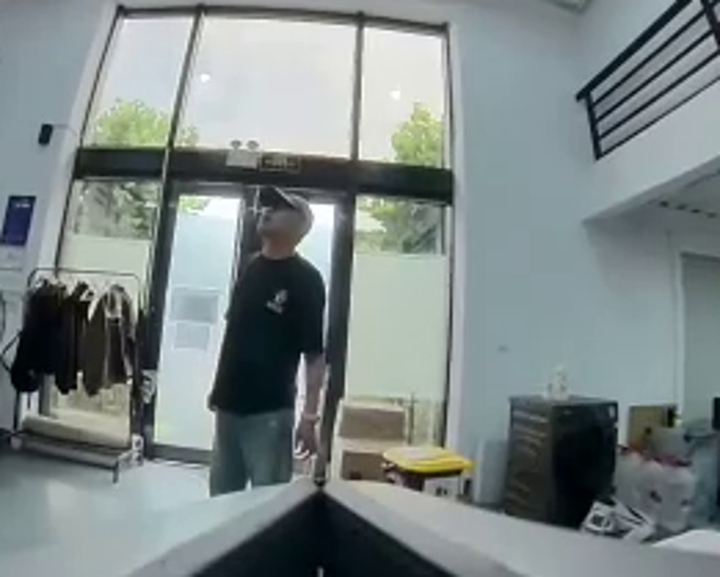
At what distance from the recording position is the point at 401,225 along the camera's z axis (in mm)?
3663

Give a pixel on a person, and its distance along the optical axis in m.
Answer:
(263, 335), 1.562 m

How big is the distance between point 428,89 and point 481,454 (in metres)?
3.352

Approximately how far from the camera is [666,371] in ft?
11.815

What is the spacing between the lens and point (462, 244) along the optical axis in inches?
136.23

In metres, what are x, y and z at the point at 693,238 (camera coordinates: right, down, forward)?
(3.521, -0.490, 3.794)

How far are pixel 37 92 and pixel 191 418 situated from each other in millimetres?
3404

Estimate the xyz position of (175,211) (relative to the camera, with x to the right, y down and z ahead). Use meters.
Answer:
(-1.616, -0.680, 3.368)

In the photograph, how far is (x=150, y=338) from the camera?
3.198 m

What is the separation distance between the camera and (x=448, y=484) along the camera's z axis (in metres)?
2.131

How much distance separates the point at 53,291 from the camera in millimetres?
2683

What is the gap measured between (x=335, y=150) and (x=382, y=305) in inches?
57.73

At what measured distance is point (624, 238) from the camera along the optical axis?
3675mm

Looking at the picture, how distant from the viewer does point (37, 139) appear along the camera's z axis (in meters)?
2.960

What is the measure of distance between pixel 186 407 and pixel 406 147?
3049 mm
